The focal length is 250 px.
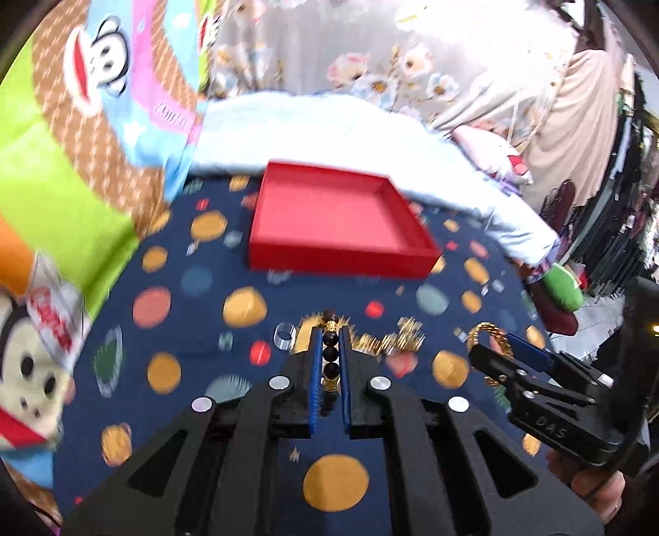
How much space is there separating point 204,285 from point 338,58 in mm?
1129

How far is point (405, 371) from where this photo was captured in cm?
24.0

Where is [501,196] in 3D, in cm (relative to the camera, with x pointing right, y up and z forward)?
(61.8, 25.6, 73.5)

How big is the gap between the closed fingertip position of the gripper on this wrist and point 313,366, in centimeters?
4.1

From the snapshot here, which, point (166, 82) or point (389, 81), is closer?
point (166, 82)

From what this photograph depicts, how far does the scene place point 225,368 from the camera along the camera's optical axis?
0.203 meters

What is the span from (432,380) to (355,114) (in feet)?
3.481

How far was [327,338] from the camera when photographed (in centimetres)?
11.6

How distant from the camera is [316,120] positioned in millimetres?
774

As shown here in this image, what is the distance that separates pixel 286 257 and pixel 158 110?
0.491 m

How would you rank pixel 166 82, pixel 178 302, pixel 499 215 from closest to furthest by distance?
pixel 178 302 → pixel 166 82 → pixel 499 215

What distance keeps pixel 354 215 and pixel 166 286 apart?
1.033ft

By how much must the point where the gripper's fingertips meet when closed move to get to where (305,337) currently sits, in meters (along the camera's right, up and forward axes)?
(-0.024, -0.034, 0.115)

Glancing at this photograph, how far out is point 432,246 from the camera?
1.072ft

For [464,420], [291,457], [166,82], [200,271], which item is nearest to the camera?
[464,420]

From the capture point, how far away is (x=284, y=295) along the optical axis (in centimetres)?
27.7

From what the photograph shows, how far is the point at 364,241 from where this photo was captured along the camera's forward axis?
1.248ft

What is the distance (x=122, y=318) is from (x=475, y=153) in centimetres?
129.4

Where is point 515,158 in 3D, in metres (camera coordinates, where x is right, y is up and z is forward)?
(0.884, 0.520, 0.886)

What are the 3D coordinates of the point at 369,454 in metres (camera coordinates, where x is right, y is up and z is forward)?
(0.034, -0.160, 0.173)

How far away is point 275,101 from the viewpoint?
2.841 feet

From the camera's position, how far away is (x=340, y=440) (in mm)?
179

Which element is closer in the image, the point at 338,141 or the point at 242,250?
the point at 242,250

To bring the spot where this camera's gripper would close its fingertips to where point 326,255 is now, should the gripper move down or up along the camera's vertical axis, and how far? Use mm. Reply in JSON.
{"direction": "up", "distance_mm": 49}

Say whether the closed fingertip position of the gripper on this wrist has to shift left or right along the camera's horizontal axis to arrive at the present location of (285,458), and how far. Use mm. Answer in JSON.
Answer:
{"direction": "left", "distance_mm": 35}

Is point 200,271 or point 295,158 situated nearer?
point 200,271

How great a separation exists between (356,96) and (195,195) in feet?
3.282
